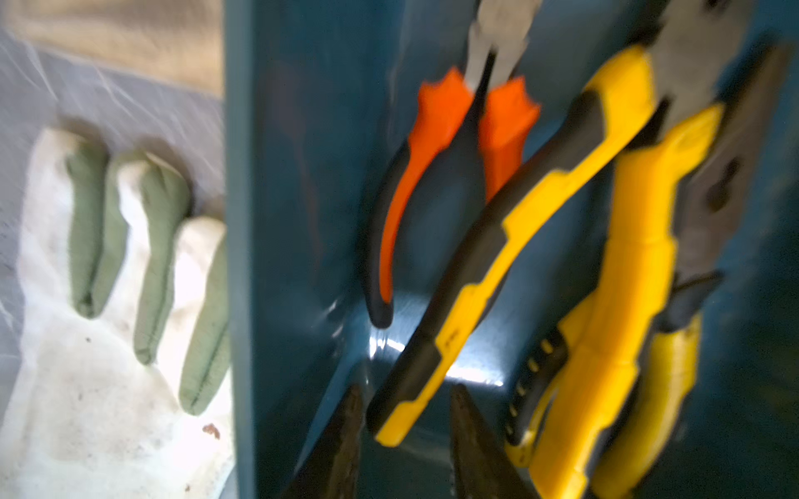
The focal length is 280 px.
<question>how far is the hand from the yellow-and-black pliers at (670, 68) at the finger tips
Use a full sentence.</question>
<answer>The straight-line distance between the gripper tips and the yellow-and-black pliers at (670, 68) is 4.5 in.</answer>
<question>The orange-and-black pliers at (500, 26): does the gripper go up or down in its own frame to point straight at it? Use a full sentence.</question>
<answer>In the gripper's own frame, the vertical direction toward the orange-and-black pliers at (500, 26) is up.</answer>
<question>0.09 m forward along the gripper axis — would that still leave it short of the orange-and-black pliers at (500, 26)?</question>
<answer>No</answer>
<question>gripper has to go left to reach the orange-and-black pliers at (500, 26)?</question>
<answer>No</answer>
